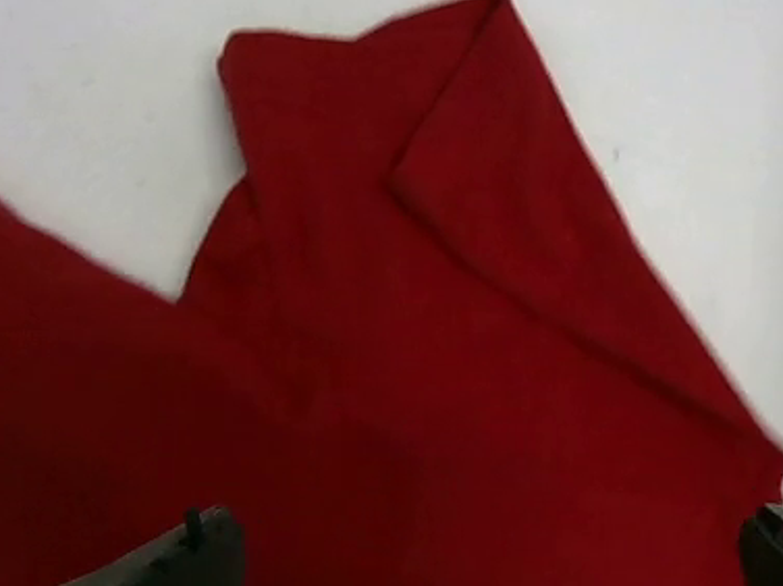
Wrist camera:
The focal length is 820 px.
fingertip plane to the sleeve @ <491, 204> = 15cm
